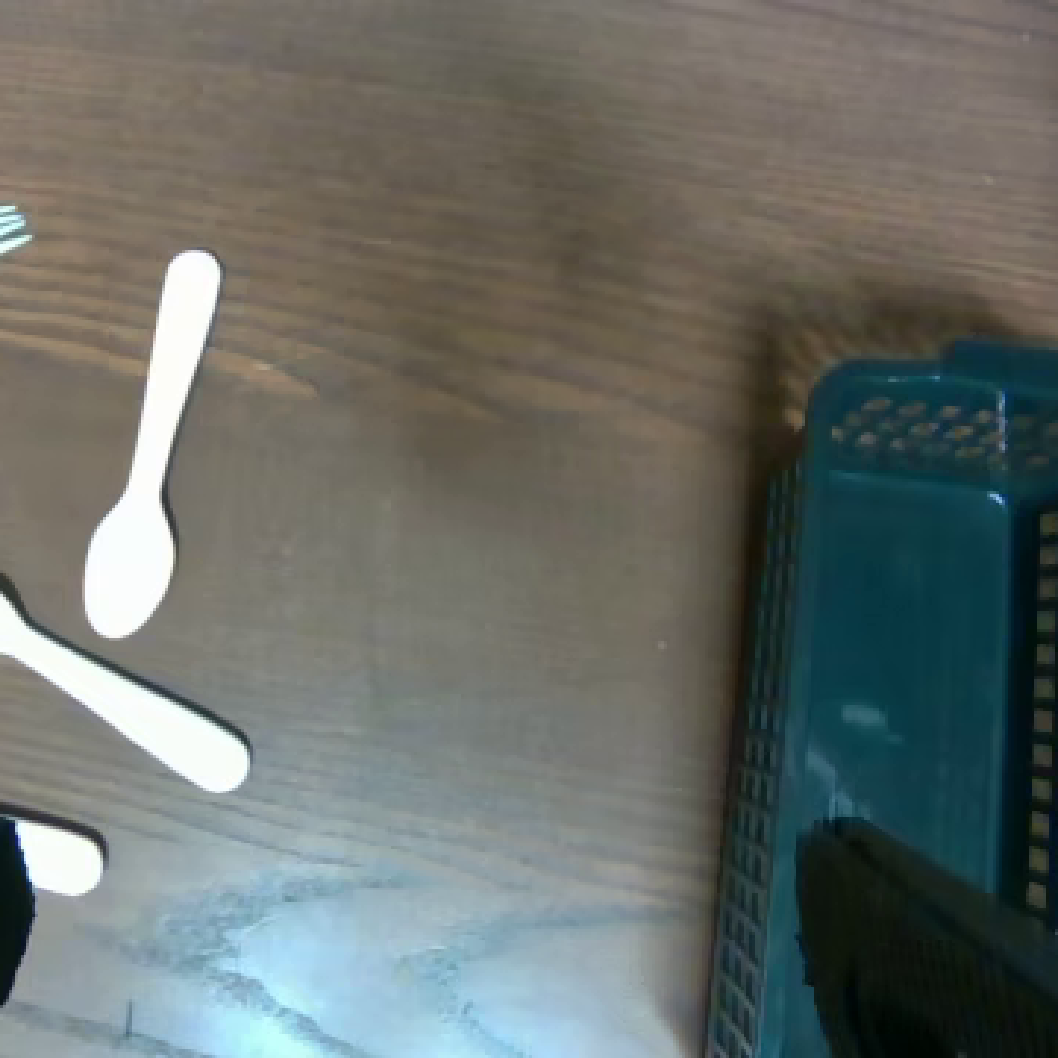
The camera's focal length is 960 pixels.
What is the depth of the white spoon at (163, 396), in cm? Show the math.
Physical size ≈ 16.1 cm
Endpoints: (116, 635), (193, 252)
Size in the image = √((193 − 116)² + (635 − 252)²) = 391 px
Distance from the camera = focal length × physical size ÷ size in the image = 960 × 16.1 ÷ 391 = 39.5 cm
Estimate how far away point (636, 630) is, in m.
0.375
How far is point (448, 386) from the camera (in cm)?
39.1
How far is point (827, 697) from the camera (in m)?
0.369
